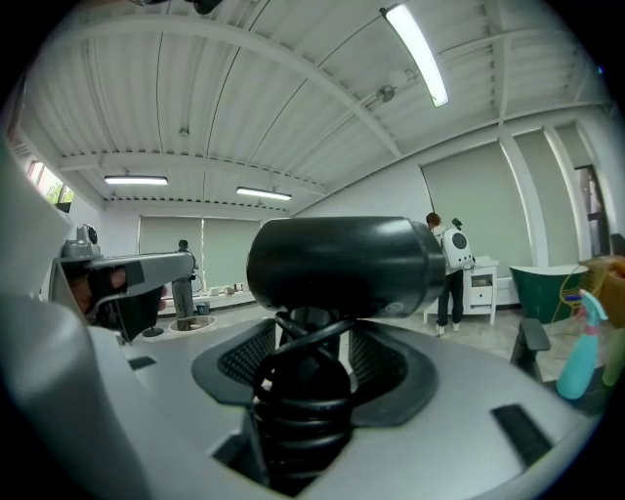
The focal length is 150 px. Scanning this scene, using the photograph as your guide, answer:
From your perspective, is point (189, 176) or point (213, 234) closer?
point (189, 176)

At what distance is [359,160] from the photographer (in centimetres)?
246.0

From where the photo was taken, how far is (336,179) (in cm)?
311.6

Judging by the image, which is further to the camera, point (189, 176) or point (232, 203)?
point (232, 203)

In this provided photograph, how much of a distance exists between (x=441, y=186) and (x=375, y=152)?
1.26m

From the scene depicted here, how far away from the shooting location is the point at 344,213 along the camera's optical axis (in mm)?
3281

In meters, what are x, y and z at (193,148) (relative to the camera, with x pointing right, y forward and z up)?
(-1.711, 1.536, 1.432)

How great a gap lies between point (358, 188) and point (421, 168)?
1295 mm

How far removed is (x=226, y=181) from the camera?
8.514ft

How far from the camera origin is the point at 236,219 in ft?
13.08

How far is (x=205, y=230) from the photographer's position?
346.7cm

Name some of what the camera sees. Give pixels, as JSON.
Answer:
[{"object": "hair dryer", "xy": [341, 262]}]

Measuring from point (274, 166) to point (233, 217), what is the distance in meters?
2.17

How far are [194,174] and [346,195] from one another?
313.3 centimetres

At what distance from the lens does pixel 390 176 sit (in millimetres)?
2439

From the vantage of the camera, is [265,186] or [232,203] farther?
[232,203]

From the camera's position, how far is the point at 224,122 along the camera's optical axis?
1.30 m

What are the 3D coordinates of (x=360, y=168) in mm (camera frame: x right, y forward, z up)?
(969, 2686, 1611)
